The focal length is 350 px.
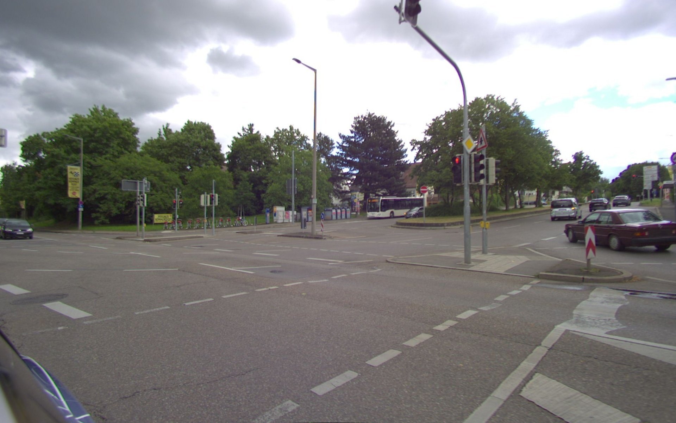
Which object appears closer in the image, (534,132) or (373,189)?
(534,132)

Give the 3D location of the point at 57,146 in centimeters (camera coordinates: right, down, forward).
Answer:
(-3575, -813, 4568)

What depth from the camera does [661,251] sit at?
1044 cm

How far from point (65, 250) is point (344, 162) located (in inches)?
2225

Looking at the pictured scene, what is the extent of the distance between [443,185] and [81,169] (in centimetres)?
4282

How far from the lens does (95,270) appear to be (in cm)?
889

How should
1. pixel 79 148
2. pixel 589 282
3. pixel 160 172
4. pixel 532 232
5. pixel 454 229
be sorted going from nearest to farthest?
pixel 589 282 → pixel 532 232 → pixel 454 229 → pixel 79 148 → pixel 160 172

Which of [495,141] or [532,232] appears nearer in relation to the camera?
[532,232]

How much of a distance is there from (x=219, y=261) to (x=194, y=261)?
0.75m

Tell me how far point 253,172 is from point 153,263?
48.4 m

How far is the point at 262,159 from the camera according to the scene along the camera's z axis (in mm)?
59875

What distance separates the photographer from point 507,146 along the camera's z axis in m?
30.4

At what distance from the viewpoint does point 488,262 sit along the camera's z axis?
952 cm

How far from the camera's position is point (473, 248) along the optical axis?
1213 cm

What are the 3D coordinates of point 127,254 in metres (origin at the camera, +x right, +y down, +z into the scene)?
(-7.53, 1.56, 12.88)

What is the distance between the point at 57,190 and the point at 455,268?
51574 mm

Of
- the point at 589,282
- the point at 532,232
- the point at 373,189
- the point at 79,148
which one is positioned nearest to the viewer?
the point at 589,282

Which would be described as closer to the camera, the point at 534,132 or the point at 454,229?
the point at 454,229

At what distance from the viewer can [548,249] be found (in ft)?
38.5

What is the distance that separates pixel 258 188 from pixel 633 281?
5848 cm

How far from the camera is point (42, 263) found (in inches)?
408

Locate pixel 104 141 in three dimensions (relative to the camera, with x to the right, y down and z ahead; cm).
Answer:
(-3000, -879, 4607)

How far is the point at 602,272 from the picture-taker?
293 inches
